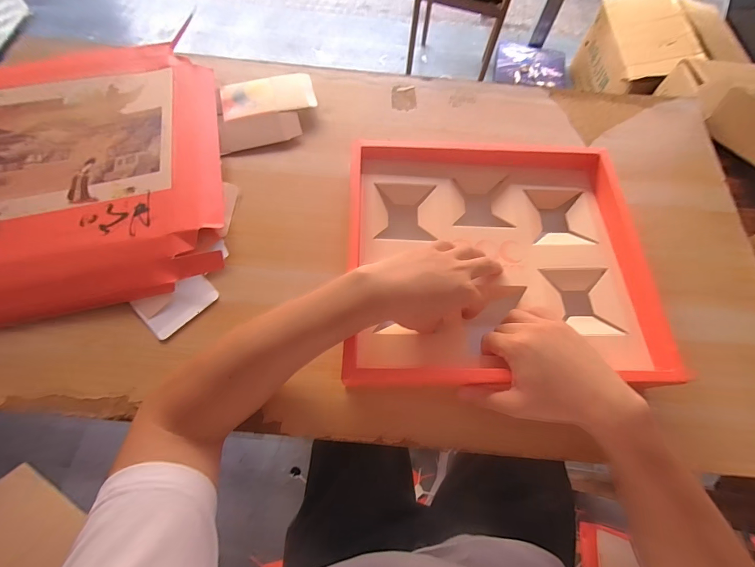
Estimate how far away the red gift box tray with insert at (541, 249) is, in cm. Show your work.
Edge pixels: (341, 371), (687, 373)
Physical size ≈ 44.1 cm
Apparent size = sqrt((687 - 341)^2 + (373 - 371)^2) = 346 px
Focal length ≈ 330 px
Depth = focal length * physical size / apparent size = 330 * 44.1 / 346 = 42.1 cm
